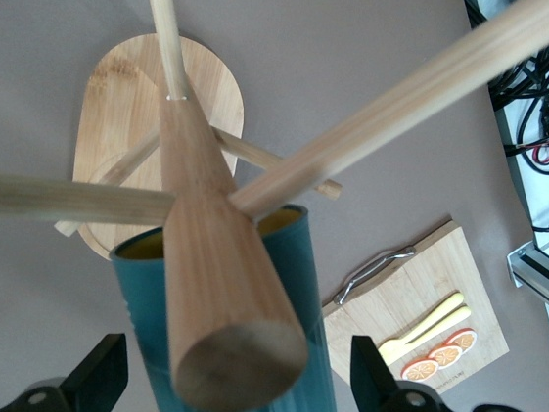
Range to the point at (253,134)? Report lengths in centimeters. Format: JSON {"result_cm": 35.1}
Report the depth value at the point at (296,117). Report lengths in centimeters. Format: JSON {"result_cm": 35.5}
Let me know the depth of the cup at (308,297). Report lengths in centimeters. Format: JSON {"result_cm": 12.0}
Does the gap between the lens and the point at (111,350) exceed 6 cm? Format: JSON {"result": true}
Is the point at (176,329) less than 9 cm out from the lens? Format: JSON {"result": true}
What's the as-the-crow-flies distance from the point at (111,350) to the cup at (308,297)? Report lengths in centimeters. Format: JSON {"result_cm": 7.5}
